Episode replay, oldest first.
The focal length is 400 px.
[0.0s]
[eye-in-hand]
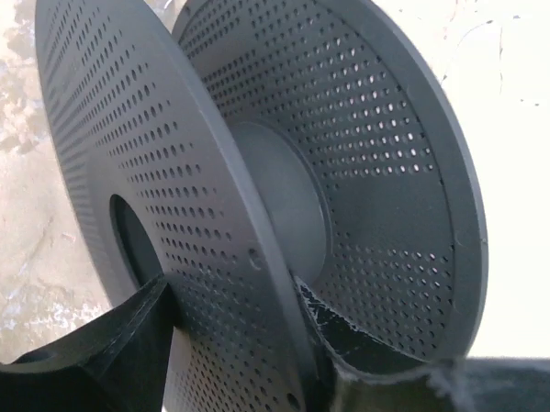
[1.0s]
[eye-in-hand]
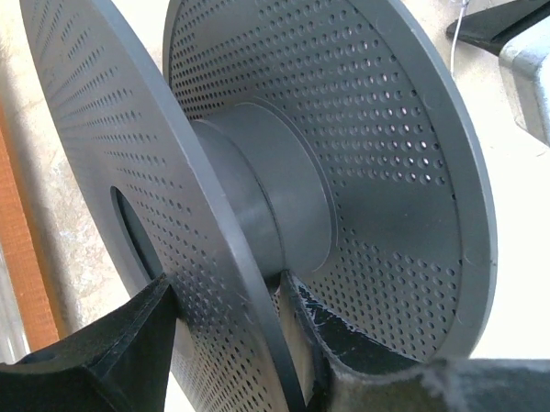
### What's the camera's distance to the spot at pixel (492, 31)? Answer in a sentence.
The camera's distance to the spot at pixel (492, 31) comes out to 255 mm.

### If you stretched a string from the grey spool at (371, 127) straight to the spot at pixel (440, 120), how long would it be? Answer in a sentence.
A string stretched from the grey spool at (371, 127) to the spot at pixel (440, 120) would measure 22 mm.

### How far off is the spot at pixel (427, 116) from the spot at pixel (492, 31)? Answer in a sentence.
In the real scene, the spot at pixel (492, 31) and the spot at pixel (427, 116) are separated by 201 mm, point to point.

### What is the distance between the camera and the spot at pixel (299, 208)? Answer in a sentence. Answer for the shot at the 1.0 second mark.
The estimated depth of the spot at pixel (299, 208) from the camera is 140 mm.

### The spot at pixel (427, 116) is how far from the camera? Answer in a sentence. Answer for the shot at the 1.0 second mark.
The camera's distance to the spot at pixel (427, 116) comes out to 102 mm.

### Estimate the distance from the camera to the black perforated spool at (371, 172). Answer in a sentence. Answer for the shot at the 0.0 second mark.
In camera coordinates, the black perforated spool at (371, 172) has a depth of 187 mm.

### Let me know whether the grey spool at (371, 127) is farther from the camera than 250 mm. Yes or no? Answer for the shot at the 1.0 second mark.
No

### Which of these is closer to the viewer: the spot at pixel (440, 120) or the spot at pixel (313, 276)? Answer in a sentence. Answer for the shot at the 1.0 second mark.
Comparing how far the spot at pixel (440, 120) and the spot at pixel (313, 276) are from the camera, the nearer is the spot at pixel (440, 120).

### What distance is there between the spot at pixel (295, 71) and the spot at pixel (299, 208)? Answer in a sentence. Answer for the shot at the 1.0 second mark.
A string stretched from the spot at pixel (295, 71) to the spot at pixel (299, 208) would measure 46 mm.

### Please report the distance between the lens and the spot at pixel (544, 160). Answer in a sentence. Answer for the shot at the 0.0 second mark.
Along the camera's viewing axis, the spot at pixel (544, 160) is 299 mm out.

